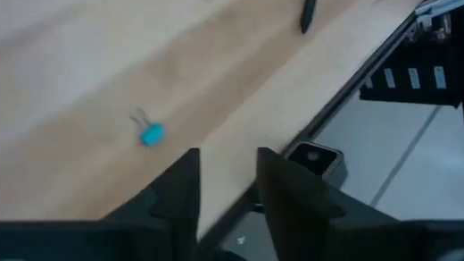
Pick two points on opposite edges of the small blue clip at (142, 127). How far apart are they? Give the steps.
Physical size ≈ 2.5 cm
Edges: (131, 118), (161, 141)
Size in pixels = √((161 − 131)² + (141 − 118)²) = 38 px
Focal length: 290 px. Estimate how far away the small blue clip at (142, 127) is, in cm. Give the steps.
Distance from the camera = focal length × physical size / size in pixels = 290 × 2.5 / 38 = 19.1 cm
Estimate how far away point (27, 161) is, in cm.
16.0
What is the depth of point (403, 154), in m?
2.18
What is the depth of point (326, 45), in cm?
29.6
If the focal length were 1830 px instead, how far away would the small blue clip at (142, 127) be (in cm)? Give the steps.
Distance from the camera = focal length × physical size / size in pixels = 1830 × 2.5 / 38 = 120.4 cm
